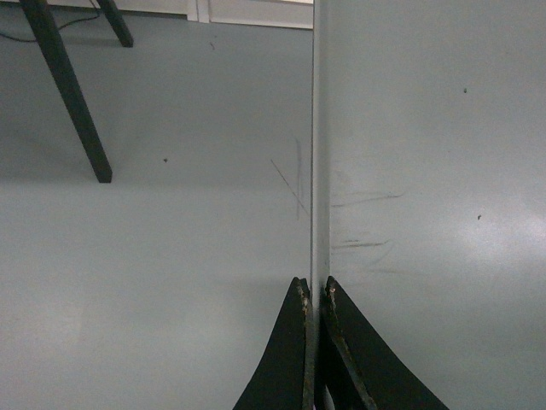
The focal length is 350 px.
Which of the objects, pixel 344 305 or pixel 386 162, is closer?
pixel 344 305

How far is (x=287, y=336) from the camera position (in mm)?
73

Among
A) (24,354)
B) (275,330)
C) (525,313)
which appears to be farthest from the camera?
(24,354)

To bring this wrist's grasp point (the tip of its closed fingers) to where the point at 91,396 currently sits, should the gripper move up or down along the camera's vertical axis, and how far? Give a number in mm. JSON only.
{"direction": "down", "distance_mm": 414}

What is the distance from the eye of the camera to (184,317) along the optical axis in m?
0.906

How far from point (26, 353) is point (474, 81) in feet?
3.479

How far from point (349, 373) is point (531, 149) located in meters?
0.115

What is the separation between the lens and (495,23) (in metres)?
0.140

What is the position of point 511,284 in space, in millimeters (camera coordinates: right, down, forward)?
(76, 24, 114)

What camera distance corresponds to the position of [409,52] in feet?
0.426

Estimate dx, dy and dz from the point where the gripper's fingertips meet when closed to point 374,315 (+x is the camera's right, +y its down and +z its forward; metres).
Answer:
(0.021, 0.010, 0.010)

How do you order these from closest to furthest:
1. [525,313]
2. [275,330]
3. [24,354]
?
[275,330] → [525,313] → [24,354]

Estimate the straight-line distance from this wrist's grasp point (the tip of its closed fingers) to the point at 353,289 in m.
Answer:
0.017

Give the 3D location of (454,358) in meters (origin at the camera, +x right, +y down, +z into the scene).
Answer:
(0.054, 0.046, 0.108)

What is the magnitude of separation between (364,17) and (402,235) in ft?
0.287

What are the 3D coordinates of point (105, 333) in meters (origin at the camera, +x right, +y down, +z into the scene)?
(-0.448, 0.307, 0.869)

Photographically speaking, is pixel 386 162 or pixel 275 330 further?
pixel 386 162

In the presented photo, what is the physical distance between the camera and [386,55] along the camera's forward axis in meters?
0.129

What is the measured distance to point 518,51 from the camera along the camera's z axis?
13.9cm

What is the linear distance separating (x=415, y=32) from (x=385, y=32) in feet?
0.039

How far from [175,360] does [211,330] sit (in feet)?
0.362

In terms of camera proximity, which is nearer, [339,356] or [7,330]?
[339,356]

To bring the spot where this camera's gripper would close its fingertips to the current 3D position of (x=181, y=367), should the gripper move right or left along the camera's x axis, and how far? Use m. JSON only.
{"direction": "left", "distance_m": 0.260}

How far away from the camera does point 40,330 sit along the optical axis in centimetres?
85.4

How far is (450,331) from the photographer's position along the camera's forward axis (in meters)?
0.110

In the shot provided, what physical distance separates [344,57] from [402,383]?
11.1cm

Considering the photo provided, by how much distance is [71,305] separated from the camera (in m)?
0.886
